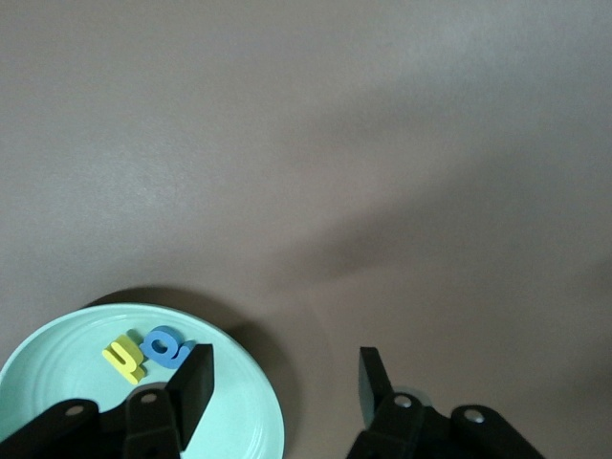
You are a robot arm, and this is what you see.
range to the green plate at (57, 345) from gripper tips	0.190m
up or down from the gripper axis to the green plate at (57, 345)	down
